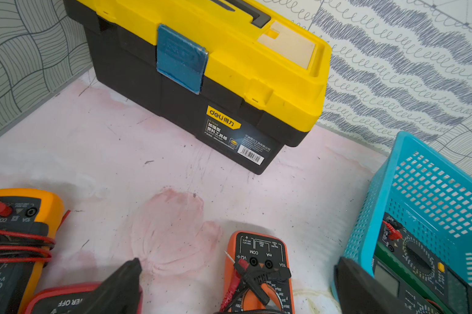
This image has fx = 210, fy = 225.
Input: To hold on to the yellow multimeter at (3,279) for as long as possible while panning, which way should the camera go, right or left? Answer in JSON.
Output: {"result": "left"}
Input: If the two objects switched spots, which would shift right in the camera's view, the yellow multimeter at (3,279) or the orange multimeter at (260,248)? Answer in JSON.
Output: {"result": "the yellow multimeter"}
Input: If a torch held at the camera lights two identical objects, which ends up lit more weakly, the yellow multimeter at (3,279) or the orange multimeter at (260,248)? Answer in JSON.
Output: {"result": "the orange multimeter"}
